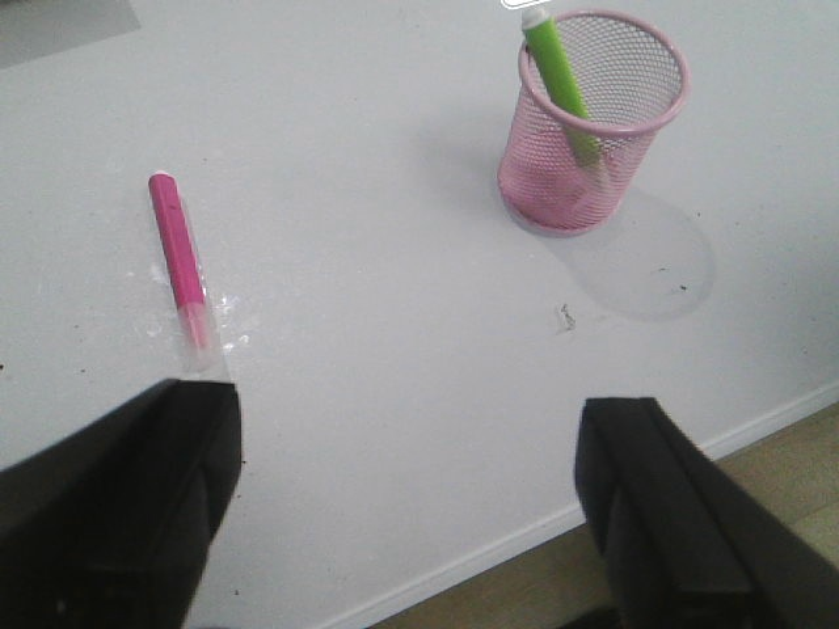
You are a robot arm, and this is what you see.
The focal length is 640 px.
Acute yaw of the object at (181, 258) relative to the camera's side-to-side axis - 71 deg
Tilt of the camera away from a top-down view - 25 deg
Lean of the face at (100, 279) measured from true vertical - 90 deg
